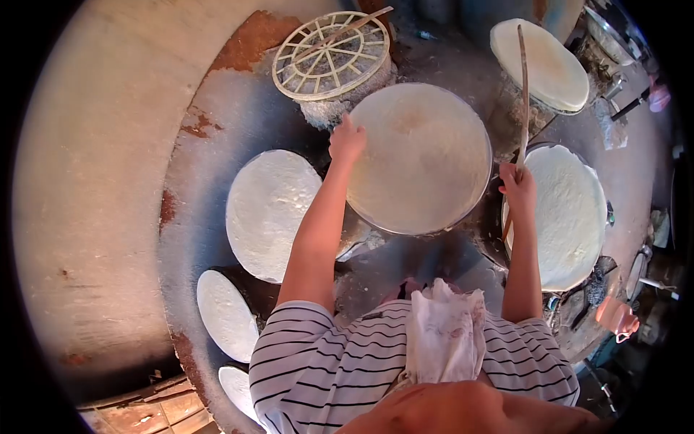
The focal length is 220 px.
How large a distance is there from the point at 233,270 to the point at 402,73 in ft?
5.243

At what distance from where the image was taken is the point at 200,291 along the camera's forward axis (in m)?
0.697

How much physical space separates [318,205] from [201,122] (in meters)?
0.676

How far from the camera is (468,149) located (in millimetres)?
431

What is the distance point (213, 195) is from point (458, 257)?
1.330 m

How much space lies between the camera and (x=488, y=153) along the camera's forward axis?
1.381 ft

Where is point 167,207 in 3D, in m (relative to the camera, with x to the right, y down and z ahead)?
(-0.714, -0.009, 0.646)

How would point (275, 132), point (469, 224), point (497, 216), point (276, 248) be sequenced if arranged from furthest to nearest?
point (275, 132), point (469, 224), point (276, 248), point (497, 216)

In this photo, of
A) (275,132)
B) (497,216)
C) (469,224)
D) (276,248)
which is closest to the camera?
(497,216)

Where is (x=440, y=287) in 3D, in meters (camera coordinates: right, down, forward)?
(0.149, 0.128, 0.332)

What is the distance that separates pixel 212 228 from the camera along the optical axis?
34.17 inches

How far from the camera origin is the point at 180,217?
712mm

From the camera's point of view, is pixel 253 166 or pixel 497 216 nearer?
pixel 497 216

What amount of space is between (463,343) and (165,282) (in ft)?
3.355

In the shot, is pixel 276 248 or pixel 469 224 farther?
pixel 469 224

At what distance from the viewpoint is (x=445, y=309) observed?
24.2 centimetres

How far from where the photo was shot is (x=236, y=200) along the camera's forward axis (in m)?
0.635

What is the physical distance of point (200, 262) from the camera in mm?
817

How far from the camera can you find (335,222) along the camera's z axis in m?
0.401

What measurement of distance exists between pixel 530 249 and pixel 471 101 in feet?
4.468

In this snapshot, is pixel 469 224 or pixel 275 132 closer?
pixel 469 224

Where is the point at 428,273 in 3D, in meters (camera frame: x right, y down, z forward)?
(0.463, 0.377, 1.229)

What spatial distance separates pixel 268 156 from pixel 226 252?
60.3cm
